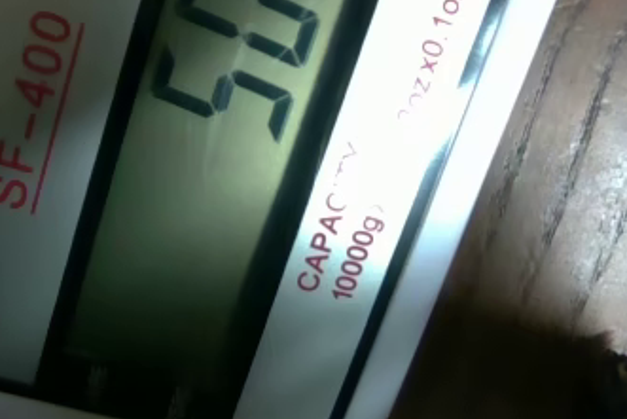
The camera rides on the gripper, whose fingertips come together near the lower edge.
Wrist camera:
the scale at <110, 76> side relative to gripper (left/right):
left
